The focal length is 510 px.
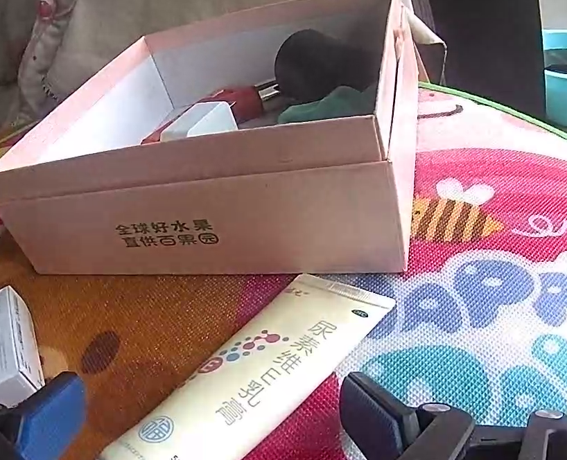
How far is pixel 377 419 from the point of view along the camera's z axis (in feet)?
0.35

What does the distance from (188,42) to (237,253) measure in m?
0.22

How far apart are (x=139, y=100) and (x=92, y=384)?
234 millimetres

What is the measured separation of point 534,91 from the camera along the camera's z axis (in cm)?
101.7

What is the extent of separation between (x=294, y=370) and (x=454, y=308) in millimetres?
64

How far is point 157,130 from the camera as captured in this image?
14.87 inches

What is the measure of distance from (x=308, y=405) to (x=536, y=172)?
0.16m

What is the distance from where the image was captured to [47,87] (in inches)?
19.77

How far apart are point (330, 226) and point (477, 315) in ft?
0.21

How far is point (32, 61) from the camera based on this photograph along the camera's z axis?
55.6cm

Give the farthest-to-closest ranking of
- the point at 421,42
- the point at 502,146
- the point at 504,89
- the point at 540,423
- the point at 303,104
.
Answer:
the point at 504,89 > the point at 421,42 > the point at 303,104 > the point at 502,146 > the point at 540,423

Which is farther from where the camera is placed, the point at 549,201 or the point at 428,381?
the point at 549,201

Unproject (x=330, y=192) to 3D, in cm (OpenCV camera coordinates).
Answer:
(1.7, -1.3, 18.5)

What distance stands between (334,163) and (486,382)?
89 millimetres

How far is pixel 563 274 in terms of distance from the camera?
0.591ft

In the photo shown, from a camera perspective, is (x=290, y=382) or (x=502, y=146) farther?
(x=502, y=146)

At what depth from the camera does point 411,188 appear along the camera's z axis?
0.22 meters

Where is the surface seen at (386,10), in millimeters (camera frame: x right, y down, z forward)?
(70, -142, 310)

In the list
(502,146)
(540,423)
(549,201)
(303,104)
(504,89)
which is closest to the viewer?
(540,423)

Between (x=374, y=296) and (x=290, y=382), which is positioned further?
(x=374, y=296)

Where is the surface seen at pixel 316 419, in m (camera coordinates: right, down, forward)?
(0.012, 0.061, 0.159)

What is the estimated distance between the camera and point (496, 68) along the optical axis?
0.99 meters

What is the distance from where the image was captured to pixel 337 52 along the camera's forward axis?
0.30 metres
